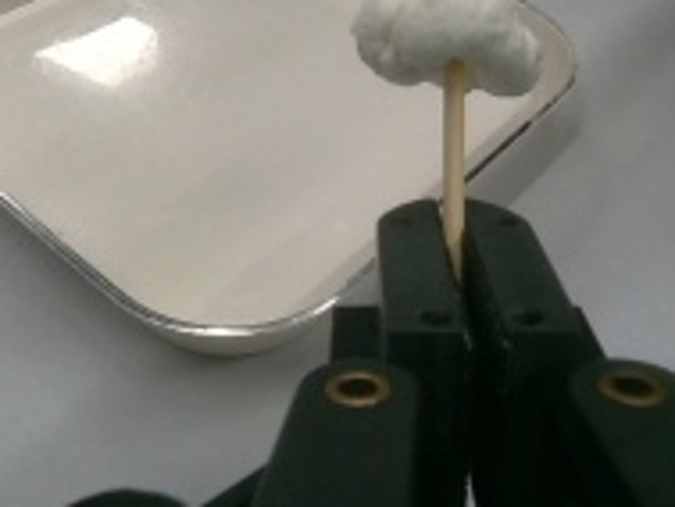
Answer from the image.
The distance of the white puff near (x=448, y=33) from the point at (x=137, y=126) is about 0.123 meters.
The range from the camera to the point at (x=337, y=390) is 0.072 meters.
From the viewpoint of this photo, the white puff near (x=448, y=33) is 0.096 meters away.
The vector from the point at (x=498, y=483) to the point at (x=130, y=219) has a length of 0.124 meters.
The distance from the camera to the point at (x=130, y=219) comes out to 0.180 meters.
